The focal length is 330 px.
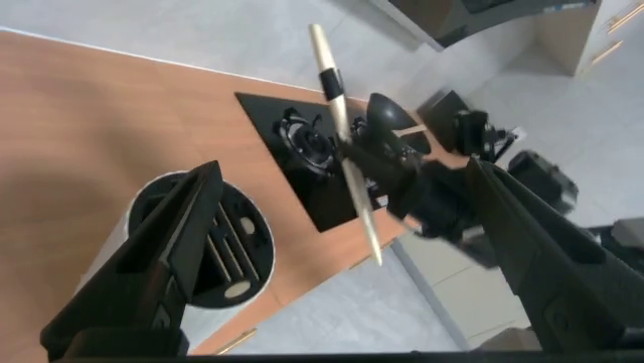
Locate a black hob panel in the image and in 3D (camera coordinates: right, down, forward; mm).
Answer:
(264,114), at (-142, -188, 869)

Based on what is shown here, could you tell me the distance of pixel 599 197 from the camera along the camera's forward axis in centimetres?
184.7

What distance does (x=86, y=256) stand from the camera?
407 millimetres

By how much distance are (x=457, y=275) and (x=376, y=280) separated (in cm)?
56.2

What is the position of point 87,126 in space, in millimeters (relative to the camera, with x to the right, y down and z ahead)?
(-363, -93, 516)

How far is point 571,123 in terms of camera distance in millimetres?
1867

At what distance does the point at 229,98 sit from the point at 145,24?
0.733ft

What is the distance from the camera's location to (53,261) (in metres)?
0.38

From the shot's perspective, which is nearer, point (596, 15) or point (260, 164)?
point (260, 164)

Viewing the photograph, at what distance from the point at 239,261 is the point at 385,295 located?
2011 mm

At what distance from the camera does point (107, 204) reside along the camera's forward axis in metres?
0.47

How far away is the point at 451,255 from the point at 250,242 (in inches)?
84.08

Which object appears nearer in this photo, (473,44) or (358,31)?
(358,31)

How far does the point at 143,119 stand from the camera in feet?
1.98

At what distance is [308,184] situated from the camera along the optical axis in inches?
33.14

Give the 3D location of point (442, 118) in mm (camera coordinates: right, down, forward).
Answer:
(669, -364, 1774)

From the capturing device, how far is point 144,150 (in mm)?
565

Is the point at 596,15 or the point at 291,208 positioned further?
the point at 596,15
